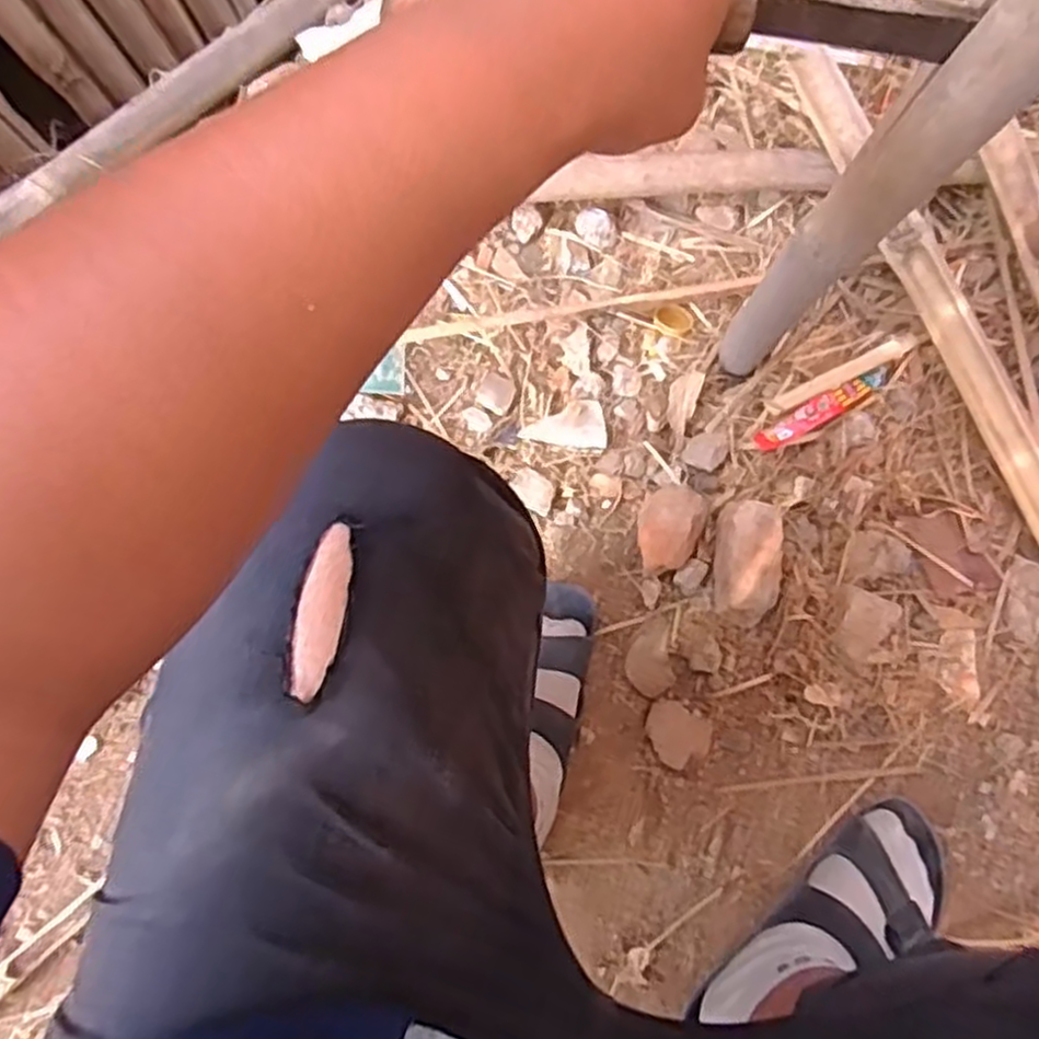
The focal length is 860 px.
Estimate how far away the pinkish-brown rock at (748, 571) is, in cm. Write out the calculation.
Endpoints: (754, 499), (745, 627)
Physical size: about 11.4 cm
Size in pixels = sqrt((754 - 745)^2 + (627 - 499)^2) = 128 px
Distance = focal length * physical size / size in pixels = 860 * 11.4 / 128 = 76.6 cm
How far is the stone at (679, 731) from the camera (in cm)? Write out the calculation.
Endpoints: (678, 701), (678, 772)
Physical size: about 6.3 cm
Size in pixels = 772 - 701 = 71 px
Distance = focal length * physical size / size in pixels = 860 * 6.3 / 71 = 76.3 cm
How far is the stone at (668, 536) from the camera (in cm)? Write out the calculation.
Endpoints: (668, 484), (668, 572)
Physical size: about 8.0 cm
Size in pixels = 572 - 484 = 88 px
Distance = focal length * physical size / size in pixels = 860 * 8.0 / 88 = 78.2 cm
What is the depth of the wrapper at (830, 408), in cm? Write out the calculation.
Endpoints: (758, 450), (890, 366)
Physical size: about 14.9 cm
Size in pixels = sqrt((890 - 758)^2 + (450 - 366)^2) = 156 px
Distance = focal length * physical size / size in pixels = 860 * 14.9 / 156 = 82.1 cm
